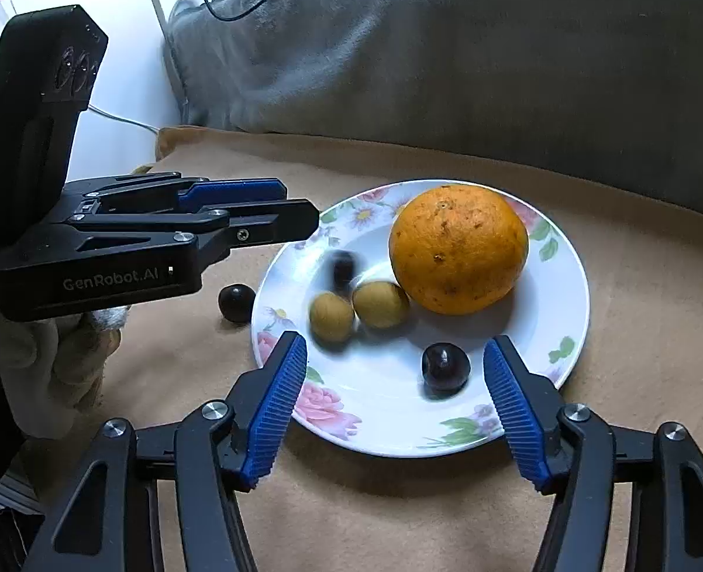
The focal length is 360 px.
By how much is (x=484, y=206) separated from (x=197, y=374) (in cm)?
19.7

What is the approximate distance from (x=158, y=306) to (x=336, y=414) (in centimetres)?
19.6

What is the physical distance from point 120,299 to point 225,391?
4.78 inches

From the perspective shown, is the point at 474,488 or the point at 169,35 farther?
the point at 169,35

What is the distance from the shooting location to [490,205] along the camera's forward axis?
0.159 meters

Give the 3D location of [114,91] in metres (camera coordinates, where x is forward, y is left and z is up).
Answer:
(0.383, 0.355, 0.264)

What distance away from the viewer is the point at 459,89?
21.6cm

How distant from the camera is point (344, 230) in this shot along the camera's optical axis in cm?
23.5

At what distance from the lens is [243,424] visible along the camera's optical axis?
0.077 metres

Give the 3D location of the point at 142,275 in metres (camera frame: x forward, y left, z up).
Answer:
(0.096, 0.063, 0.002)

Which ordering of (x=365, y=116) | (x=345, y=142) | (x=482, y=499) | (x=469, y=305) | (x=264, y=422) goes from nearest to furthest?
(x=264, y=422), (x=482, y=499), (x=469, y=305), (x=365, y=116), (x=345, y=142)

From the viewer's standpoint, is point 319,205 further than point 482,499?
Yes

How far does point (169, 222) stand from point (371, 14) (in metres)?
0.209

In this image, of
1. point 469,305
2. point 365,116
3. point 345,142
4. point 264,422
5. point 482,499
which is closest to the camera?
point 264,422

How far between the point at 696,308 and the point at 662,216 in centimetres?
7.3

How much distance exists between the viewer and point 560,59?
160mm

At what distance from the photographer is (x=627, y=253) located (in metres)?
0.176

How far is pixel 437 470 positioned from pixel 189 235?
0.139 metres

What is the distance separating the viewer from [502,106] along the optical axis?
0.209m

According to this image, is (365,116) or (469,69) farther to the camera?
(365,116)

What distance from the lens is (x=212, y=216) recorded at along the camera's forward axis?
0.416ft

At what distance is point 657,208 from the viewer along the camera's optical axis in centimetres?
17.8

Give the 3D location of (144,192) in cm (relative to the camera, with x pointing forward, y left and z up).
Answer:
(15.8, 10.7, 4.4)
